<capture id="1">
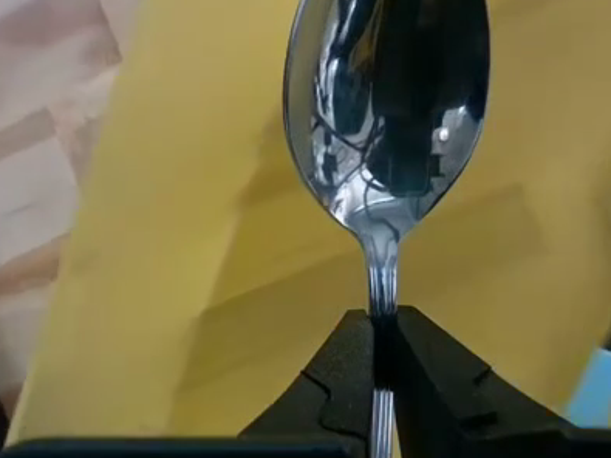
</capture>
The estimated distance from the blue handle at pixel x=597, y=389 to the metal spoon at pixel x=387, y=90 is 10.8cm.
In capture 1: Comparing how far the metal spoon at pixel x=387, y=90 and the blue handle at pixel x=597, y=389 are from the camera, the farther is the blue handle.
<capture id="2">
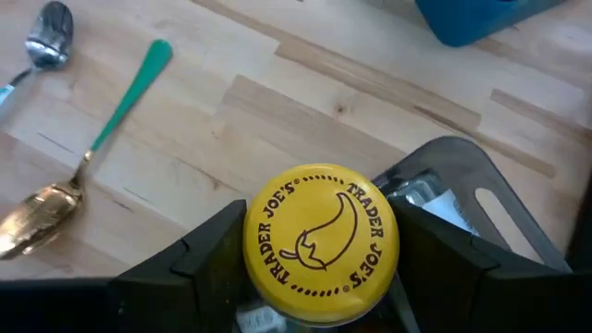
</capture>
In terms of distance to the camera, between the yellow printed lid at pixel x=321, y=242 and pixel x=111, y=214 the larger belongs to pixel x=111, y=214.
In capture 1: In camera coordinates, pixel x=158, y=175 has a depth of 16.8cm.
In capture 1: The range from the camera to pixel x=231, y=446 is 3.5cm.
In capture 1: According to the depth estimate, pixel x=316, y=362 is 7.7cm from the camera.
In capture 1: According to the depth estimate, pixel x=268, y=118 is 15.7cm from the camera.
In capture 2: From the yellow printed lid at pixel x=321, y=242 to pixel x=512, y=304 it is 4.9cm.
